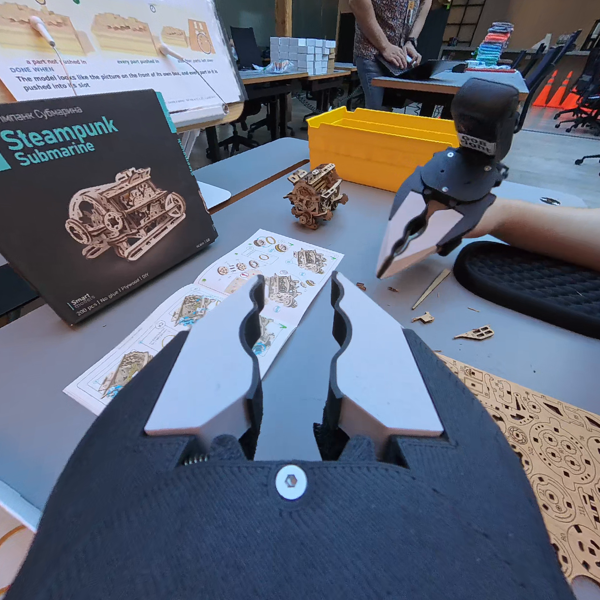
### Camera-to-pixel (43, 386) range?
about 0.219 metres

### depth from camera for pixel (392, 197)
about 0.525 metres

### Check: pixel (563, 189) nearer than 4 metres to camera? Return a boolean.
true

